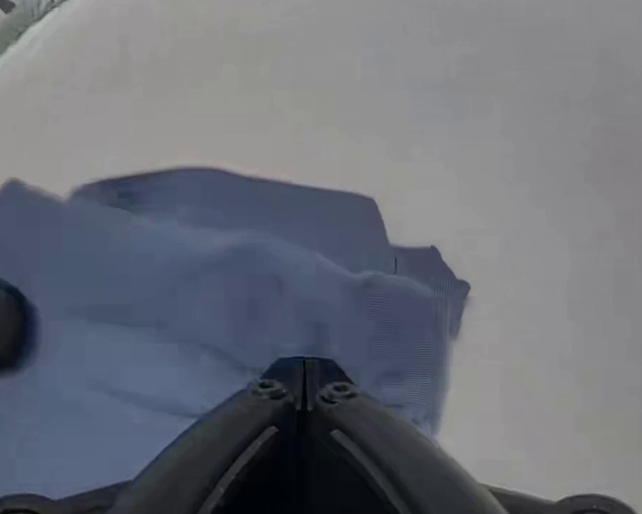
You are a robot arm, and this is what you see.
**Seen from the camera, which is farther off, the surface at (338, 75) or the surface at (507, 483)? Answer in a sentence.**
The surface at (338, 75) is farther.

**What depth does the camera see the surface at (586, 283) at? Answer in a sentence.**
That's 0.137 m.

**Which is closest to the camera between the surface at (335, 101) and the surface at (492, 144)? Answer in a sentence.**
The surface at (492, 144) is closer to the camera.

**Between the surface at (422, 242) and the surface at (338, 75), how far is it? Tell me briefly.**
roughly 0.128 m

